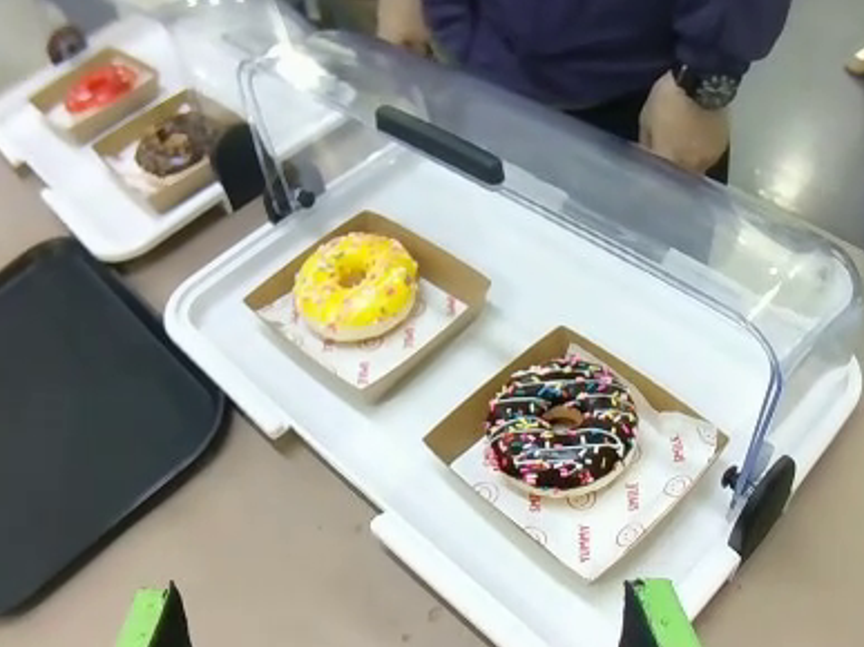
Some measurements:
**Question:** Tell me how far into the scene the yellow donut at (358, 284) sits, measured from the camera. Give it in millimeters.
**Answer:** The z-distance from the camera to the yellow donut at (358, 284) is 589 millimeters.

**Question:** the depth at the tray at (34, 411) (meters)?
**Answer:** The distance between the lens and the tray at (34, 411) is 0.593 meters.

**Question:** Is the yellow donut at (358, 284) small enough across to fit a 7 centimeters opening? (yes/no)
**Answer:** No.

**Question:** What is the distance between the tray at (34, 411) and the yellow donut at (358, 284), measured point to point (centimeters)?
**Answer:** distance from the tray at (34, 411) to the yellow donut at (358, 284) is roughly 28.8 centimeters

